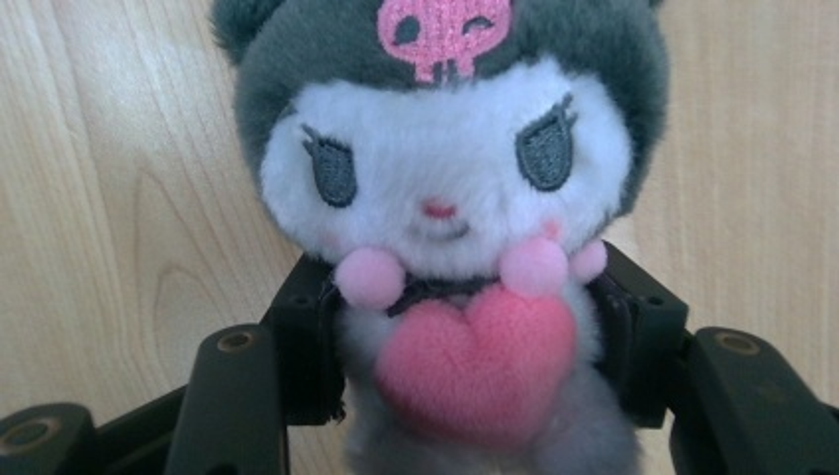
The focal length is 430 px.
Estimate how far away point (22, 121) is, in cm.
11.7
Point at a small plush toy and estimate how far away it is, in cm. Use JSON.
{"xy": [450, 119], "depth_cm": 6.2}
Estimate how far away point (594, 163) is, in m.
0.067
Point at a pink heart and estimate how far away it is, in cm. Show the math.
Pixel: (473, 365)
Opposite edges: (389, 343), (561, 381)
Size in pixels = sqrt((561 - 389)^2 + (381 - 343)^2) = 176 px
True size ≈ 2.7 cm
Distance = focal length * true size / size in pixels = 430 * 2.7 / 176 = 6.6 cm
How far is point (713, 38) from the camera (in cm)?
11.6
